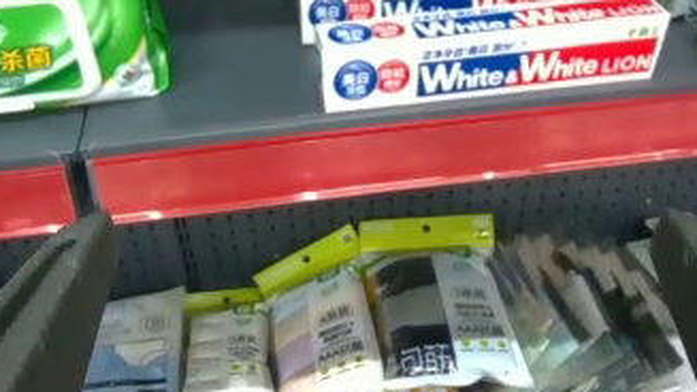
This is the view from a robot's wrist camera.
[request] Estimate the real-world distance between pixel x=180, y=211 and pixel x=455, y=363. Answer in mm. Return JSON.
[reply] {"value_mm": 347}
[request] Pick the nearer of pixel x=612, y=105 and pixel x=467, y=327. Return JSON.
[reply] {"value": "pixel x=612, y=105"}
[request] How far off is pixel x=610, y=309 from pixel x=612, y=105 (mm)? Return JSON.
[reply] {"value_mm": 400}
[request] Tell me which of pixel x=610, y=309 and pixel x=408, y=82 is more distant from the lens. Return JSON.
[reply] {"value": "pixel x=610, y=309"}
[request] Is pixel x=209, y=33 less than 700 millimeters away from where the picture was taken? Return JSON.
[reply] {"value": true}
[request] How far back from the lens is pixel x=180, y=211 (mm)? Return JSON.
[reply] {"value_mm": 421}
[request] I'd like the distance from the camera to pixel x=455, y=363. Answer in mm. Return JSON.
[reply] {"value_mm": 660}
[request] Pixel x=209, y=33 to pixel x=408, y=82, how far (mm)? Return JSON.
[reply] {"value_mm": 183}
